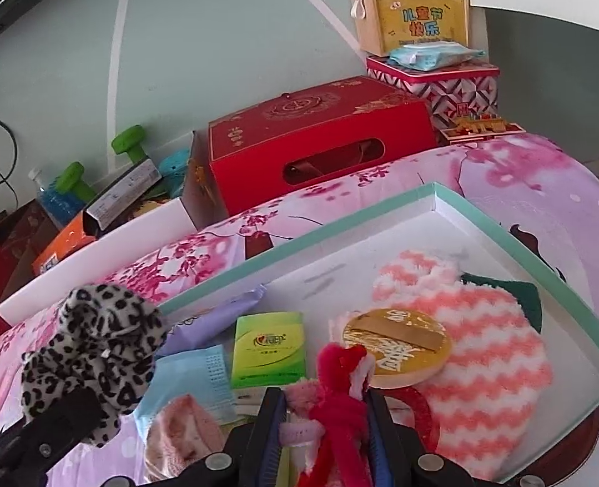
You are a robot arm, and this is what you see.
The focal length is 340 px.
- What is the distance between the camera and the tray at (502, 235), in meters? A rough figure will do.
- 0.24 m, roughly.
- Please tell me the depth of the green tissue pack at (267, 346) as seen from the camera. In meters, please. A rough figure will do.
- The green tissue pack at (267, 346) sits about 0.21 m away.
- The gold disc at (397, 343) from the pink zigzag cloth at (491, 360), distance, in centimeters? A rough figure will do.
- Close to 5 cm.
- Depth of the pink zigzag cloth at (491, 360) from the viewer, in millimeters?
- It's 146 mm away.
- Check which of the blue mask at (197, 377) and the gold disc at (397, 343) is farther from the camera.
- That would be the blue mask.
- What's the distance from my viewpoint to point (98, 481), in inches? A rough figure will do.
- I'd estimate 8 in.
